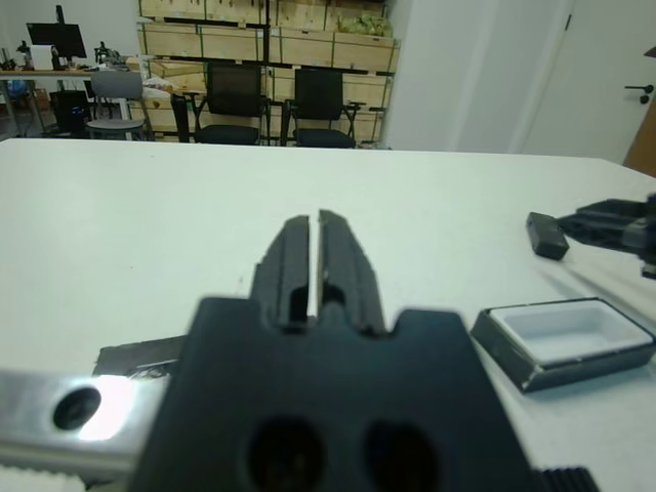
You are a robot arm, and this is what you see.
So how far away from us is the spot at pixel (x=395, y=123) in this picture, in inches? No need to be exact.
98
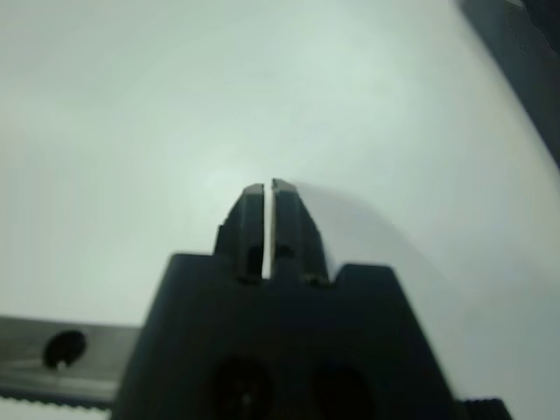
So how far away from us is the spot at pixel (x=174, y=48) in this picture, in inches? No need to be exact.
6
